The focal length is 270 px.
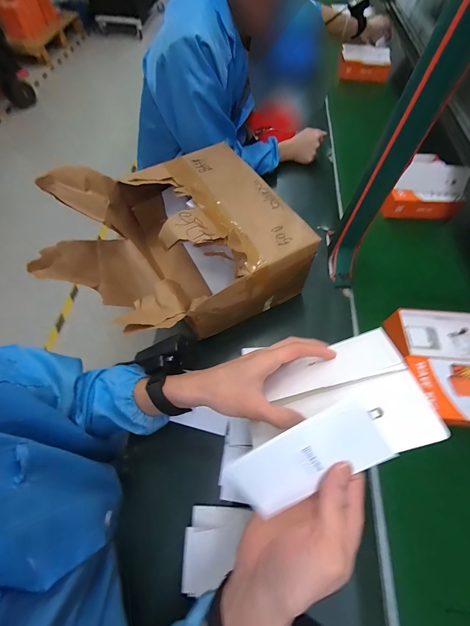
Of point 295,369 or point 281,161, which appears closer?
point 295,369

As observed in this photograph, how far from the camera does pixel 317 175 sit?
0.74m

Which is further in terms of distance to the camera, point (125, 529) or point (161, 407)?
point (125, 529)

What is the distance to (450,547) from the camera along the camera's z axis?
0.42 m

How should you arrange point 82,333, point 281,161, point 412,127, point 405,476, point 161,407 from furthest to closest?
point 82,333, point 281,161, point 405,476, point 412,127, point 161,407

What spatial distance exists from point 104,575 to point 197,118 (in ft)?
2.63

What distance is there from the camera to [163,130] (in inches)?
28.71

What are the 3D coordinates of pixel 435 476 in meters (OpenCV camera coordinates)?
(0.362, 0.296, 0.485)

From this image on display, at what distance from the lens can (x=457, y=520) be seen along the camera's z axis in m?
0.44

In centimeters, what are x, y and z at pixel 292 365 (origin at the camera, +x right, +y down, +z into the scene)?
(7.4, 6.8, 34.5)

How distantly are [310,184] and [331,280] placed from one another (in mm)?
320

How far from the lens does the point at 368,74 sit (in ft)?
3.38

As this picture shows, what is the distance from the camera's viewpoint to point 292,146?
75.5cm

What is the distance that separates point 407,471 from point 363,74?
1.36m

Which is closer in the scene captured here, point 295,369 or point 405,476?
point 295,369

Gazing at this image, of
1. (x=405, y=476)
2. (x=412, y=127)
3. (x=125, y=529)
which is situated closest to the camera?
(x=412, y=127)

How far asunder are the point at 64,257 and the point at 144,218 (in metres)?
0.21

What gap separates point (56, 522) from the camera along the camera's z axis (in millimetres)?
248

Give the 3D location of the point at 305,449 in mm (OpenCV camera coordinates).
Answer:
(56, 107, 211)

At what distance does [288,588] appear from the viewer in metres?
0.19

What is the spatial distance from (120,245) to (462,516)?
0.76 m

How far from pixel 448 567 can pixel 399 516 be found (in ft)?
0.27

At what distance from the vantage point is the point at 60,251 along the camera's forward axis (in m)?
0.49
